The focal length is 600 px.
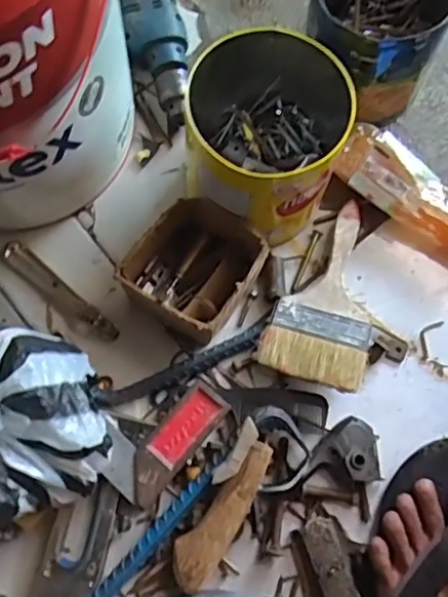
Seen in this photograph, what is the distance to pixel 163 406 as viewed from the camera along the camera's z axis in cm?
58.9

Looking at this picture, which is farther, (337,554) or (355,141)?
(355,141)

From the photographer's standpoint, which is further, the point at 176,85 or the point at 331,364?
the point at 176,85

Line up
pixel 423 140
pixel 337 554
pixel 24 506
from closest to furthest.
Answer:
pixel 24 506 < pixel 337 554 < pixel 423 140

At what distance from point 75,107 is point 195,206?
147mm

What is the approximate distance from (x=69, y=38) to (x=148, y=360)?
0.33 metres

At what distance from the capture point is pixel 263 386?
23.57 inches

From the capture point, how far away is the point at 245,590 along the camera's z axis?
0.56m

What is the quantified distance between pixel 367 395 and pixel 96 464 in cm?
26.4

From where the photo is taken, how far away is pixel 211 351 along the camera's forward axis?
59.5 cm

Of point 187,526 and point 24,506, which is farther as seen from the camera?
point 187,526

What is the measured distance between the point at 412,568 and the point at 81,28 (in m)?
0.51

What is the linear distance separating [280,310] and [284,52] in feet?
0.82

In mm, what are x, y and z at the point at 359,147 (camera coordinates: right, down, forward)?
(138, -154, 610)

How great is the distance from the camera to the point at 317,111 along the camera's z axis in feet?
2.03

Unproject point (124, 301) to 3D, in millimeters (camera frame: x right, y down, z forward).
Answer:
(-105, 3, 629)

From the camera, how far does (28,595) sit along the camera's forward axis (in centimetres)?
53.4

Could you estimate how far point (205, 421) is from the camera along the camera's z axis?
564 millimetres

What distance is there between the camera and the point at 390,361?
0.61 metres

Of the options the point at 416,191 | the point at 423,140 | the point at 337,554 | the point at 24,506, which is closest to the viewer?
the point at 24,506

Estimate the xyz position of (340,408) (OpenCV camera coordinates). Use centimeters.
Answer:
(11.2, 10.6, 59.1)

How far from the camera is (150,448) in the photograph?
21.76 inches

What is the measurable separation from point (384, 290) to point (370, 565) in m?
0.26
